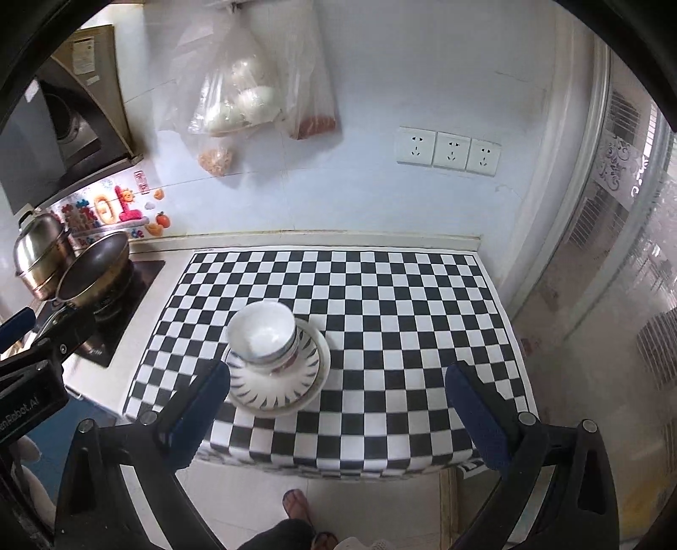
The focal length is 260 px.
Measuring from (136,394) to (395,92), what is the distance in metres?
0.83

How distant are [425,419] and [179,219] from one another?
812 millimetres

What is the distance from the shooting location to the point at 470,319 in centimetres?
53.3

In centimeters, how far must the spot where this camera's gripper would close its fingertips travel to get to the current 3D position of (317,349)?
32.4

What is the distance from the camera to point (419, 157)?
51.9 centimetres

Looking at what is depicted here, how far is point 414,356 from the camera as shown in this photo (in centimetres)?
47.8

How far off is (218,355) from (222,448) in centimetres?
19.3

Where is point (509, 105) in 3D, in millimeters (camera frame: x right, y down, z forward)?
(383, -404, 382)

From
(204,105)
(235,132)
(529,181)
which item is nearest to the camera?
(204,105)

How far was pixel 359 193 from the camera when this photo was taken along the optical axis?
602 mm

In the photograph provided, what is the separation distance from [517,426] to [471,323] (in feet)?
1.71

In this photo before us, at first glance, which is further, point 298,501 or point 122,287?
point 298,501

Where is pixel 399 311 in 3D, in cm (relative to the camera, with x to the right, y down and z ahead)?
(13.4, 5.4, 55.6)

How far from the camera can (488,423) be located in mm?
73

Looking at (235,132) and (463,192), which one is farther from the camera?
(463,192)

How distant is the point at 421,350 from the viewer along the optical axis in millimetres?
487

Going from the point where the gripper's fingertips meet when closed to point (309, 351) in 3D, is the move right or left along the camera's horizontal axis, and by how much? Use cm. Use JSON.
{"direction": "left", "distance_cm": 4.9}

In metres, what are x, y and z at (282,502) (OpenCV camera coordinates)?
(-0.223, 0.880, 0.776)

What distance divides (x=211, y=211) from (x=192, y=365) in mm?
421

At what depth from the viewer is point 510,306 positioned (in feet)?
2.10

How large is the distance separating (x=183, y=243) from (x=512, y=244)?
966mm

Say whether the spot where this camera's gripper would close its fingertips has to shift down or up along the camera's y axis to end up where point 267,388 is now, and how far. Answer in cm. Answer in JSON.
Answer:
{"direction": "down", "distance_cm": 13.5}

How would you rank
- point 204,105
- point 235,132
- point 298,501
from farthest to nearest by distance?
point 298,501 → point 235,132 → point 204,105

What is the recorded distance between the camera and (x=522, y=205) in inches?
20.19

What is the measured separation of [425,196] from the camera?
0.59 metres

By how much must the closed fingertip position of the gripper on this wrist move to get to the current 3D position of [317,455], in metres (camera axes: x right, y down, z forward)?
(-0.033, 0.232, 0.224)
